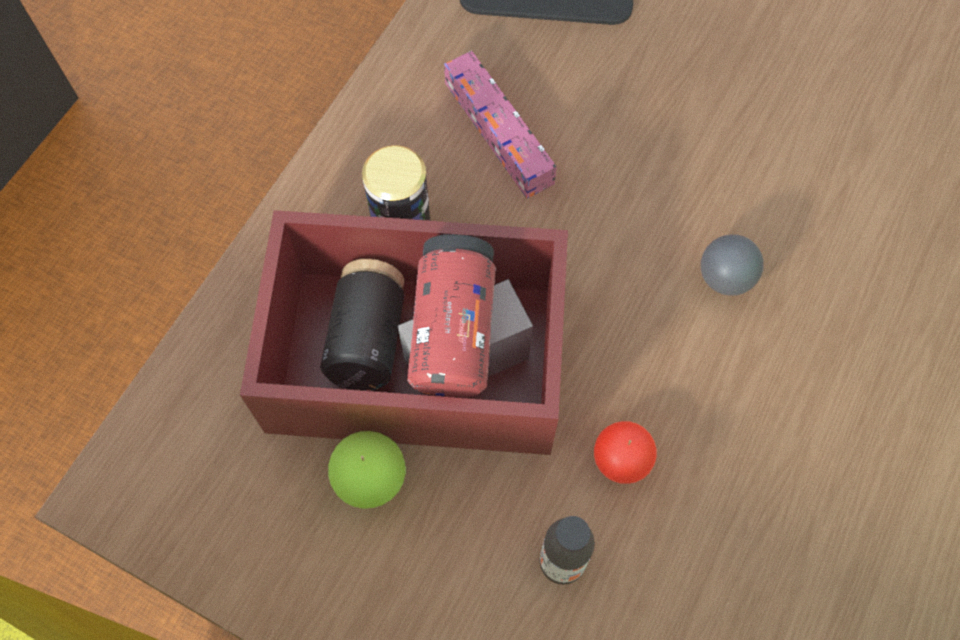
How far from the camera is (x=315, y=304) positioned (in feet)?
3.716

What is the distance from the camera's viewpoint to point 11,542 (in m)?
1.942

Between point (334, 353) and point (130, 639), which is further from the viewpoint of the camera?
point (130, 639)

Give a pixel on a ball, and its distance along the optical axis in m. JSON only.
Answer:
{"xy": [732, 264], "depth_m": 1.084}

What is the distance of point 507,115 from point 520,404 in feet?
1.274

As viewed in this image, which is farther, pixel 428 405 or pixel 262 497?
pixel 262 497

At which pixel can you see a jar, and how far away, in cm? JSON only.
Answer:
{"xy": [363, 326], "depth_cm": 103.4}

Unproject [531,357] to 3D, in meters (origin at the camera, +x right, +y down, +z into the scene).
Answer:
(0.055, 0.040, 1.107)

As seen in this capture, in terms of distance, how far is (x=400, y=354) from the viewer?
1.108 meters

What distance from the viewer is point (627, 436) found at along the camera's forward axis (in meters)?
1.015

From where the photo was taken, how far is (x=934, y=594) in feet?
3.306

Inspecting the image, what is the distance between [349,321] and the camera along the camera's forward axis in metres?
1.037

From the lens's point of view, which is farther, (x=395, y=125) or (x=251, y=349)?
(x=395, y=125)

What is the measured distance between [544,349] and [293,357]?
270mm

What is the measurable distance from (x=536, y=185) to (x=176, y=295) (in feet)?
3.951

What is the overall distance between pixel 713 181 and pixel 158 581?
2.449 ft

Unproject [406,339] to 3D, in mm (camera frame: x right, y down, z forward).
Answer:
(-73, 19, 1018)

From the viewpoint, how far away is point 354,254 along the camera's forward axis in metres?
1.095

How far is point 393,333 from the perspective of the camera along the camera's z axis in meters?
1.056
